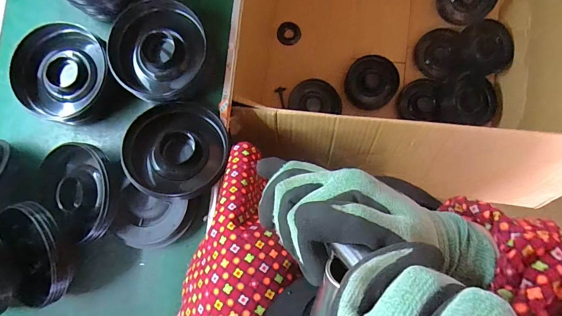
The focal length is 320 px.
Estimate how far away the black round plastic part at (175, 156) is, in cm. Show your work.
Edge pixels: (121, 150), (229, 150)
True size ≈ 13.3 cm
Apparent size = 229 − 121 = 108 px
Depth = focal length × true size ÷ apparent size = 320 × 13.3 ÷ 108 = 39.4 cm
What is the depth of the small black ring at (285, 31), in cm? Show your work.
Edge pixels: (276, 33), (301, 33)
True size ≈ 6.7 cm
Apparent size = 301 − 276 = 25 px
Depth = focal length × true size ÷ apparent size = 320 × 6.7 ÷ 25 = 85.8 cm
